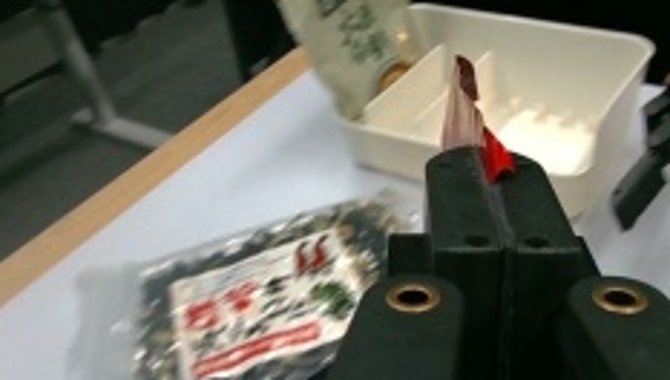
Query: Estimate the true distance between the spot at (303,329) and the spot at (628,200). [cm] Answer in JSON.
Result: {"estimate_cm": 20.8}
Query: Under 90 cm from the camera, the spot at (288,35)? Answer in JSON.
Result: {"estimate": false}
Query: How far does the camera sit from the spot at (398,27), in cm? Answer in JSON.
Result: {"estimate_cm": 55.9}
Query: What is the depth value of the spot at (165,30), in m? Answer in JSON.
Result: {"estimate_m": 2.658}
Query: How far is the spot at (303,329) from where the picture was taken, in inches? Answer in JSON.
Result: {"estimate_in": 15.4}
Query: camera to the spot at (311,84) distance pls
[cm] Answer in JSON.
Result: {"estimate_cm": 69.3}
